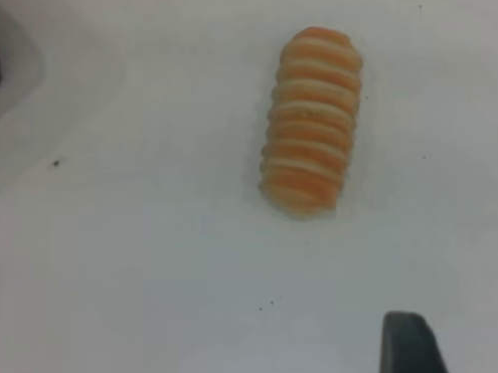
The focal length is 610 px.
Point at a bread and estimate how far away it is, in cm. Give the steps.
Location: (312, 120)
Edge pixels: (296, 215), (328, 29)
Size in pixels = sqrt((328 - 296)^2 + (215 - 29)^2) = 189 px
Real size: about 14.2 cm
Depth = focal length * real size / size in pixels = 610 * 14.2 / 189 = 45.8 cm
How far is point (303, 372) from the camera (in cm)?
40.0
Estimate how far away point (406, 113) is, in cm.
46.8
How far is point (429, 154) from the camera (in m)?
0.46
